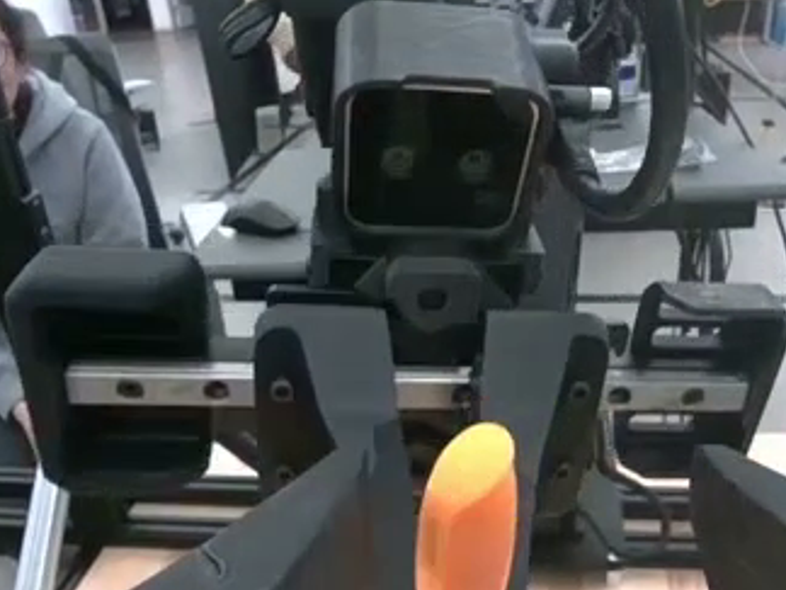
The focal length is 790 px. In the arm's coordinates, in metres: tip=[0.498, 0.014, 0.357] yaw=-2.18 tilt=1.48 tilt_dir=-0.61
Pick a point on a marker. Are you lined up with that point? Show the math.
Marker: at (464, 552)
Spot straight below the gripper: (528, 488)
Offset right in the image ≈ -0.009 m
Offset up in the image ≈ -0.004 m
Image right, in the arm's axes = (cos(yaw), sin(yaw)) = (cos(-2.18), sin(-2.18)) = (-0.572, -0.820)
Image up, in the arm's axes = (-sin(yaw), cos(yaw)) = (0.820, -0.572)
Move = offset right × image right + offset up × image up = -0.009 × (-0.572, -0.820) + (-0.004) × (0.820, -0.572) = (0.002, 0.010) m
Goal = tip + move = (0.498, 0.014) + (0.002, 0.010) = (0.500, 0.024) m
Distance to move = √(0.002² + 0.010²) = 0.010 m
Lined up (within 0.02 m)? 0.010 < 0.02, so yes
